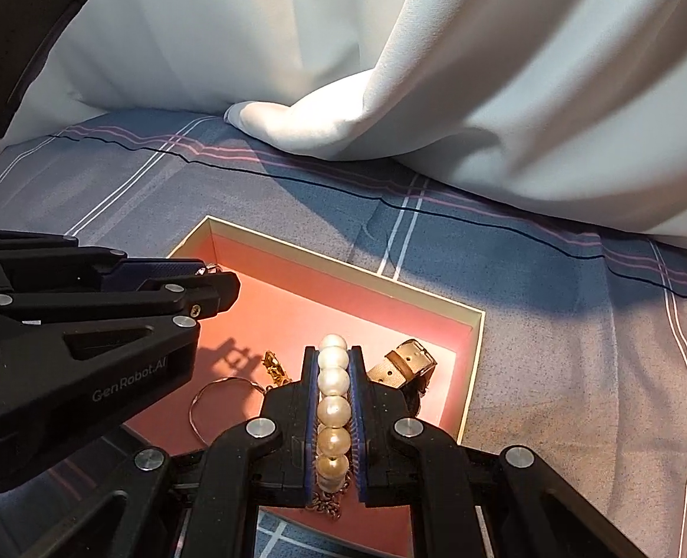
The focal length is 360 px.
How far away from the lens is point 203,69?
1.209 ft

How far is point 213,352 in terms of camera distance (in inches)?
9.09

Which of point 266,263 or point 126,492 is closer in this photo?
point 126,492

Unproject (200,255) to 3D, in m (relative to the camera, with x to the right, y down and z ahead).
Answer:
(-0.105, -0.017, 0.254)

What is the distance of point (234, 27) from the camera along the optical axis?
30.3cm

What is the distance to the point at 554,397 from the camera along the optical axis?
0.701ft

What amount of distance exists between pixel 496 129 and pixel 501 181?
0.057 metres

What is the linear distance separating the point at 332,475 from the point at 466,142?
0.254 metres

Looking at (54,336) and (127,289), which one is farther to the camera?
(127,289)

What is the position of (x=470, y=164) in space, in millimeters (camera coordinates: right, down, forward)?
(109, -96, 285)

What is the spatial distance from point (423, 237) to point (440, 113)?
0.113m

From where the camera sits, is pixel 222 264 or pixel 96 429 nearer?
pixel 96 429

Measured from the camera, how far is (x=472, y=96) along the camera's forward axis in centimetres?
21.2

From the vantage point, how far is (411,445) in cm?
7.3

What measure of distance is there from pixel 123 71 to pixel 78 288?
0.450 m

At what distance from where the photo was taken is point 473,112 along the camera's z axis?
0.734ft

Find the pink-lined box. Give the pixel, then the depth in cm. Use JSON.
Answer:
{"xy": [473, 355], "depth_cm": 19.7}

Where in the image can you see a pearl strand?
(334,408)

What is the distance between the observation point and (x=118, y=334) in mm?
77
